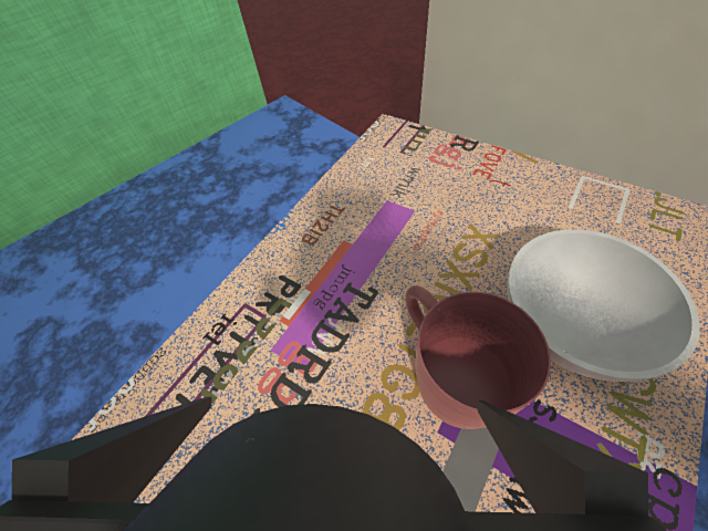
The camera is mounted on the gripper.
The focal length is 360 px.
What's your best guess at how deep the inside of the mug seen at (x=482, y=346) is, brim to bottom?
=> 64 mm
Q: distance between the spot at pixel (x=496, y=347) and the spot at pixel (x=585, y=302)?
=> 94 mm
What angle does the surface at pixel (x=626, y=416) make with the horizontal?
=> 0 degrees
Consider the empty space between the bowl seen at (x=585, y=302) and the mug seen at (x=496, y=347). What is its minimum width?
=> 5 mm
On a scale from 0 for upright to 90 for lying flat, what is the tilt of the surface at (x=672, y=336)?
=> 20 degrees
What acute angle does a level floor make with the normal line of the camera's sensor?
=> 55 degrees
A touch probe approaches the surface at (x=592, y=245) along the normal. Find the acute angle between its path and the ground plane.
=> 14 degrees
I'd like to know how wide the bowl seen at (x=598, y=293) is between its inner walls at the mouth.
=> 110 mm
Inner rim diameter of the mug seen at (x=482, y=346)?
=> 74 mm
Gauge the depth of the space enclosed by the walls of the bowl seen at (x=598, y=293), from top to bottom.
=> 47 mm
